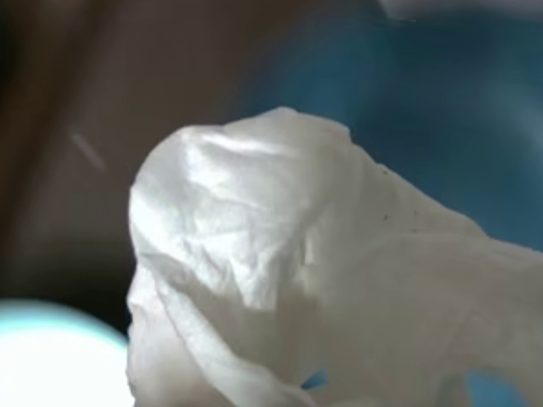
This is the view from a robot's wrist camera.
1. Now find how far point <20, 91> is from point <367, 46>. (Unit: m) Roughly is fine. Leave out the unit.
0.15
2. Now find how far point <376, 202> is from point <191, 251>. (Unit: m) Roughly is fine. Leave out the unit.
0.03
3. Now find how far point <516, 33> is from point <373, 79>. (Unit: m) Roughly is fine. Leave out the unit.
0.06
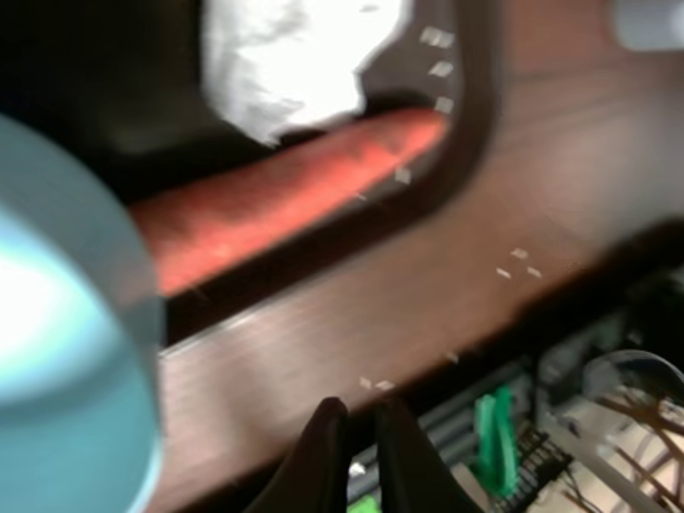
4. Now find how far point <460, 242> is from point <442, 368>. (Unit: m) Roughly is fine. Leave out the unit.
0.08
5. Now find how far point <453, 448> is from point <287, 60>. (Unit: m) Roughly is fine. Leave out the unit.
0.22
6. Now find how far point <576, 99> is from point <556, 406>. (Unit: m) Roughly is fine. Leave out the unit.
0.19
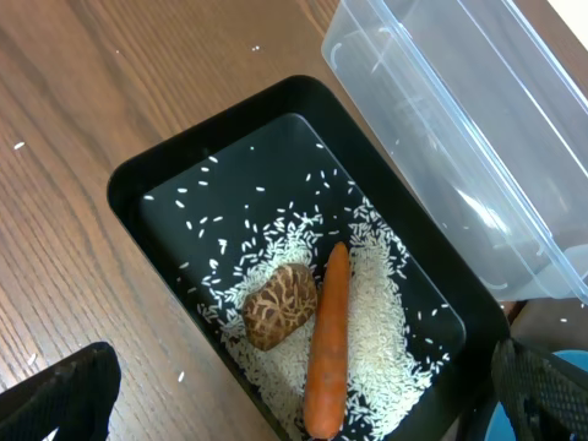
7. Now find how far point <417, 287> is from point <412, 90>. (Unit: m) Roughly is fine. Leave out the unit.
0.16
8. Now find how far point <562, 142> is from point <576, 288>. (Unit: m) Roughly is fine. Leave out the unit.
0.15
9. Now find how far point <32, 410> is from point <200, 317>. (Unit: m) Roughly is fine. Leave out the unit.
0.22
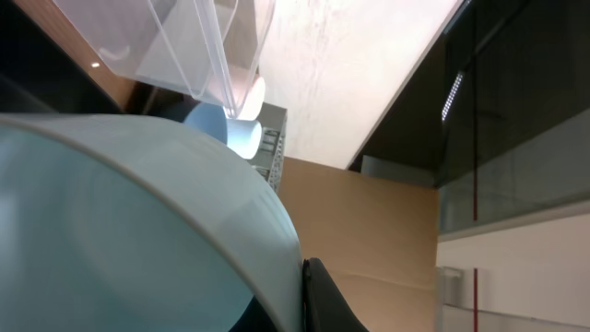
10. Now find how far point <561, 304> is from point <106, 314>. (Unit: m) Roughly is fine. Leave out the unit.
2.43
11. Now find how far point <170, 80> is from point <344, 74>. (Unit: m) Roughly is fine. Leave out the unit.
0.57
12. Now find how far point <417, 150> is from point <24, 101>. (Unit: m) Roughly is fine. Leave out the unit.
1.20
